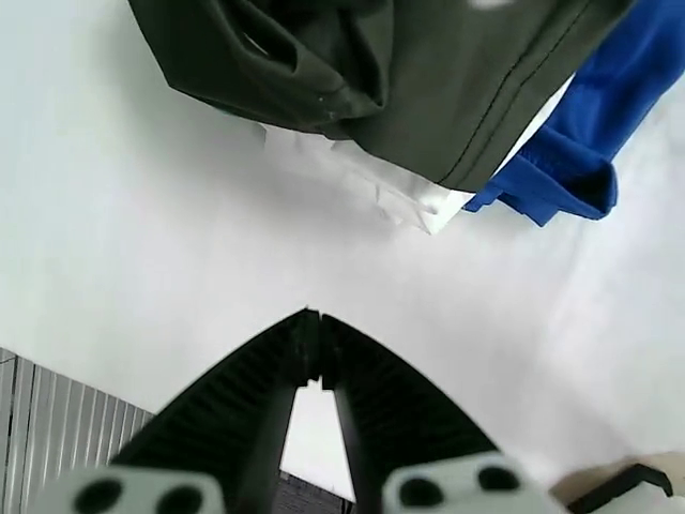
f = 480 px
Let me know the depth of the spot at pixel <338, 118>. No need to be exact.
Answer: 147 mm
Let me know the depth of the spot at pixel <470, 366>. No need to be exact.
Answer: 246 mm
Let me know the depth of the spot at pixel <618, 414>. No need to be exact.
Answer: 230 mm
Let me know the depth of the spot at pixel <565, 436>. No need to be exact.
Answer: 239 mm
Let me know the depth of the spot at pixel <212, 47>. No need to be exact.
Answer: 163 mm
